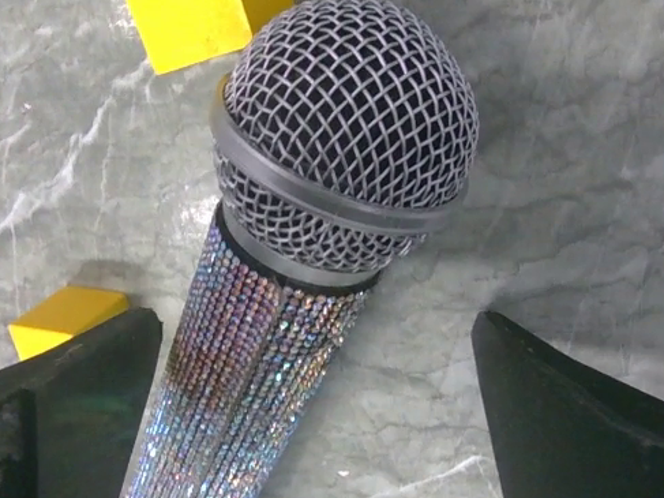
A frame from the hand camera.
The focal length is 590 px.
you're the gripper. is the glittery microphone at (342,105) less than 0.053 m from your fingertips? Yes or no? no
